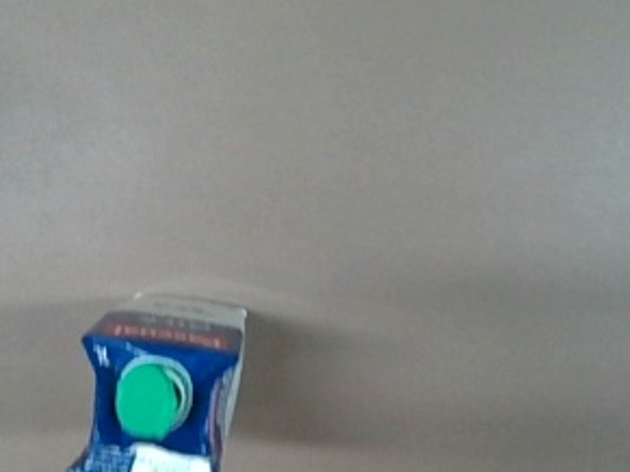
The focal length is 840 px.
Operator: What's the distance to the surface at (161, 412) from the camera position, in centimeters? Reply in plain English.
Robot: The estimated depth of the surface at (161, 412) from the camera is 34.8 cm.
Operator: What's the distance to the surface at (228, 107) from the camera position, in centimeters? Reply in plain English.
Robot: The estimated depth of the surface at (228, 107) from the camera is 55.1 cm.
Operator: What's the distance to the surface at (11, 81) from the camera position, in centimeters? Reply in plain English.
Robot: The estimated depth of the surface at (11, 81) from the camera is 53.9 cm.
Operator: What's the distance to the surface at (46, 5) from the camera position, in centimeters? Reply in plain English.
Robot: The estimated depth of the surface at (46, 5) from the camera is 54.0 cm.
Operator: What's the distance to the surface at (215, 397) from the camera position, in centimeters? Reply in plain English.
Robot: The estimated depth of the surface at (215, 397) from the camera is 36.8 cm.
